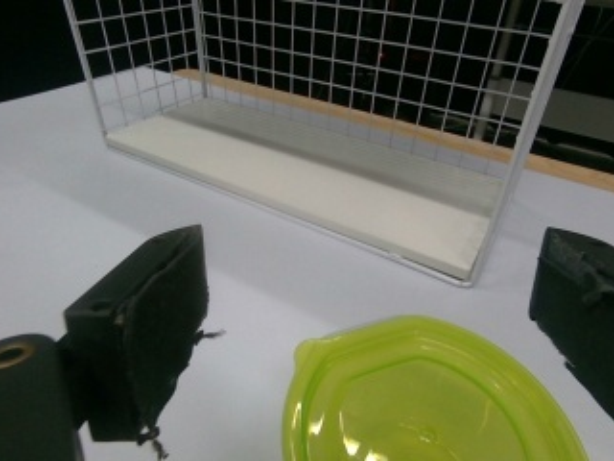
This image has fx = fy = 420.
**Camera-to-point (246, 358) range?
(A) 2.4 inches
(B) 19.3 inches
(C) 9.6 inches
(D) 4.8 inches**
C

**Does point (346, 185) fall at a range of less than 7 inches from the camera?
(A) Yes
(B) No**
B

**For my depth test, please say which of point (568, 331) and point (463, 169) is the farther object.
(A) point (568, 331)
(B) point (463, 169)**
B

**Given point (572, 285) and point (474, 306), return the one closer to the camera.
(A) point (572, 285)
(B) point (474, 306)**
A

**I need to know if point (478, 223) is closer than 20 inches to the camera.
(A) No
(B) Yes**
B

